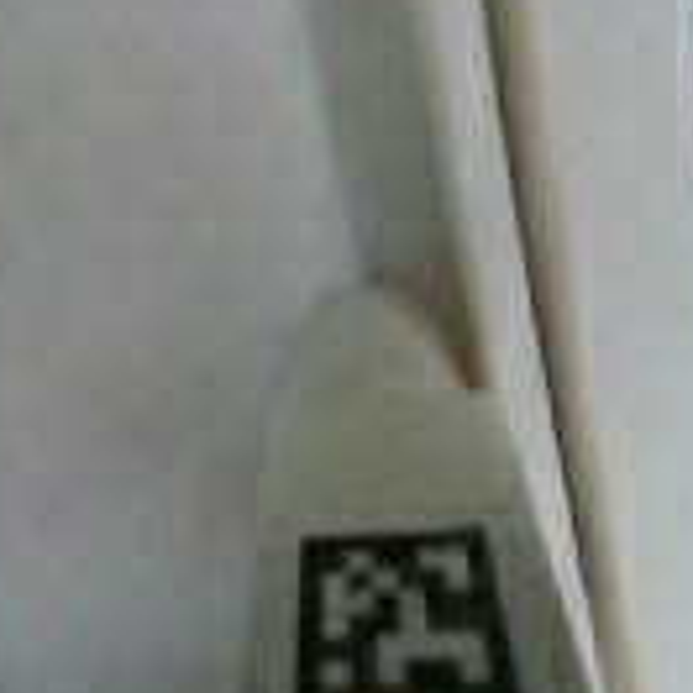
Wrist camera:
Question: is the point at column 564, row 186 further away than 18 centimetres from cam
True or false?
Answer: false

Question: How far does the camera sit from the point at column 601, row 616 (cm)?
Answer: 12.2 centimetres

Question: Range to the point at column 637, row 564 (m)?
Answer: 0.118 metres

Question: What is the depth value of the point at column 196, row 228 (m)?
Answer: 0.134 metres

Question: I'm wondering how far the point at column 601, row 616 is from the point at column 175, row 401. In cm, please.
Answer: 7.0 centimetres

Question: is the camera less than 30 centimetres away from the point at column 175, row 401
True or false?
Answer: true

